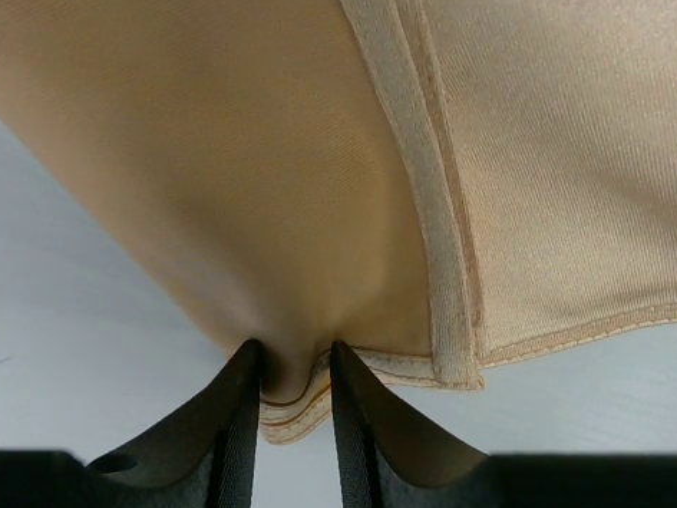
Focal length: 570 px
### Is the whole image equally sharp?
No, some parts look soft, while the weave and stitching on the right are fairly clear.

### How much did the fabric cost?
Can't tell from the photo.

### Depth of the surface at (52, 125) from the viewer?
About 11.4 centimeters from the camera.

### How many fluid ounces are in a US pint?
There are 16 US fluid ounces in a US pint.

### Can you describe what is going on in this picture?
A dark two-fingered gripper is at the hemmed edge of a piece of tan fabric, where the cloth is bunched up between its fingers. The fabric has a stitched seam or band running across it, and it lies over a plain, pale surface.

### Tell me the distance between the camera and the surface at (332, 83).
Depth: 10.4 centimeters.

### Estimate the camera's range to the surface at (524, 22).
It's about 9.4 centimeters away.

